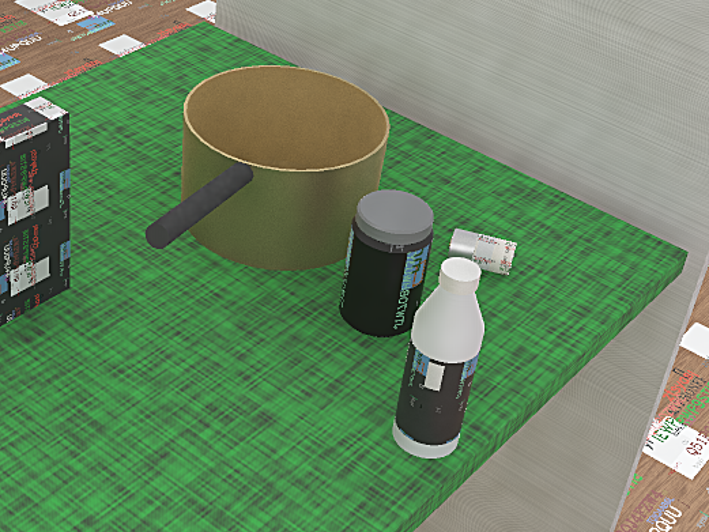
Question: Estimate depth: the pot at (278, 136). I need it in mm. Reply in plain English.
Answer: From where the picture was taken, the pot at (278, 136) is about 1362mm away.

Question: Say the depth of the spot at pixel (12, 203). I need it in mm. Reply in plain English.
Answer: The spot at pixel (12, 203) is at a depth of 1053mm.

Question: Need depth of the box at (12, 211) from the camera. I need it in mm. Reply in plain English.
Answer: The distance from the camera to the box at (12, 211) is 1058mm.

Question: Compute the norm of the vector from the jar at (387, 263) to the bottle at (440, 363). I need it in mm. Reply in plain English.
Answer: A straight line from the jar at (387, 263) to the bottle at (440, 363) would be 146mm long.

Question: Quick one: depth of the bottle at (440, 363)? I need it in mm. Reply in plain English.
Answer: The photo places the bottle at (440, 363) at a depth of 994mm.

